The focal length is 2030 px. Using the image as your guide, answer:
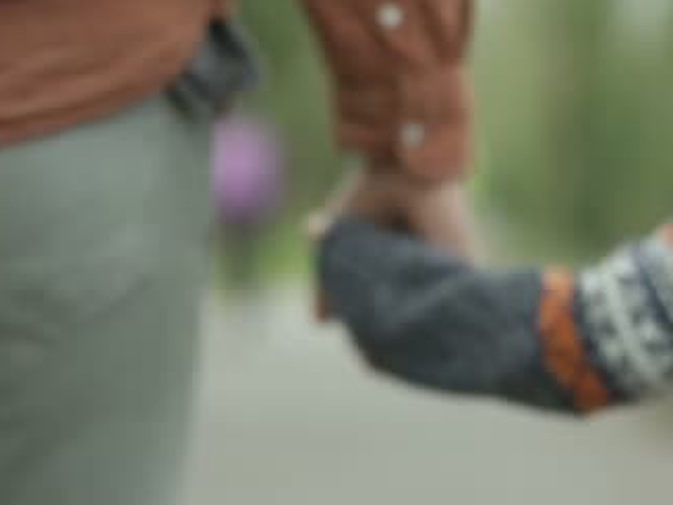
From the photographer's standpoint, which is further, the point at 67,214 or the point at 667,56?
the point at 667,56

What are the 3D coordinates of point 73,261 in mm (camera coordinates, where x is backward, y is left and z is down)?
(-1368, 176, 6)

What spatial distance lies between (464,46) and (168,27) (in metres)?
0.28

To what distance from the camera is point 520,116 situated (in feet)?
21.0

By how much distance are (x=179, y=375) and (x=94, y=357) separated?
0.30ft

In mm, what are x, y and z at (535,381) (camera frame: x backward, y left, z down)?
(-1532, -151, 98)

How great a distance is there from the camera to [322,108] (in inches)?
258

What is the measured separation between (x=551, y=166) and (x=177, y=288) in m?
5.01

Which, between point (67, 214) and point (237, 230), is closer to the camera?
point (67, 214)

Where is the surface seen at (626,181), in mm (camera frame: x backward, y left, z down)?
(-6169, -887, -219)

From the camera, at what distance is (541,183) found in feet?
21.0

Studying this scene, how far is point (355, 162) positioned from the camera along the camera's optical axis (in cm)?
170

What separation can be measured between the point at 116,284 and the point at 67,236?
0.05 m

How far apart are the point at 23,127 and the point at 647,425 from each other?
3.93m

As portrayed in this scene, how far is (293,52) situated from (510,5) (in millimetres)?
702

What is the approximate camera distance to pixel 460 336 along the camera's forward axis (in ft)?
5.10

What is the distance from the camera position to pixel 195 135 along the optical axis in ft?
4.86

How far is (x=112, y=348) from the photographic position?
4.61ft

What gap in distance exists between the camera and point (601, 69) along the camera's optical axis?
6.20 metres

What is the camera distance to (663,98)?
6.04m

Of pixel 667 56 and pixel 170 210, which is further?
pixel 667 56
